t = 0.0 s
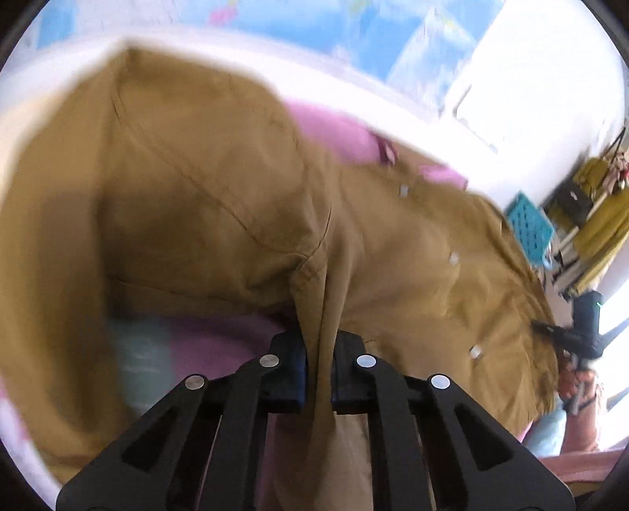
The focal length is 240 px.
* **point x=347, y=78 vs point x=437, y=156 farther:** Point x=437, y=156.
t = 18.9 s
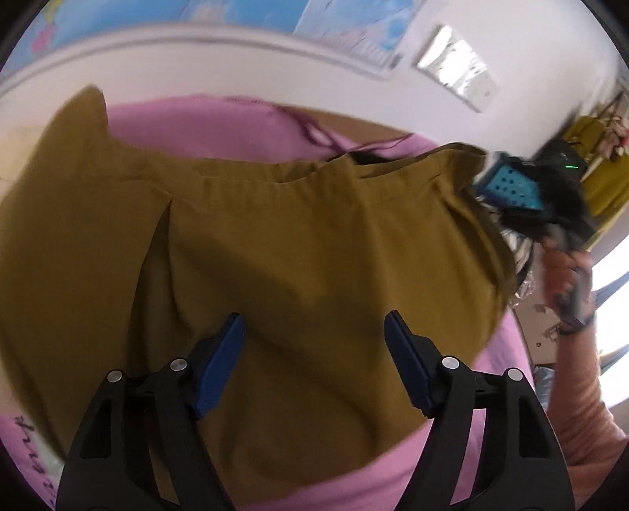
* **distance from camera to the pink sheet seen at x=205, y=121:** 20 cm.
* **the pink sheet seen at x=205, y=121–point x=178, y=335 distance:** 20 cm.
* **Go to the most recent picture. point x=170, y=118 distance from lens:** 18 cm.
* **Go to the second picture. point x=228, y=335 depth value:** 10 cm.
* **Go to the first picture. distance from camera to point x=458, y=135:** 43 cm.
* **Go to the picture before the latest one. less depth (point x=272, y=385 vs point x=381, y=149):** Point x=272, y=385.
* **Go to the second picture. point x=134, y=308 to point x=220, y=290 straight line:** 6 cm.
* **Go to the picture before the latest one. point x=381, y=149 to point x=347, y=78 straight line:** 16 cm.
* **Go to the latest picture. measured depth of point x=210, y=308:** 13 cm.
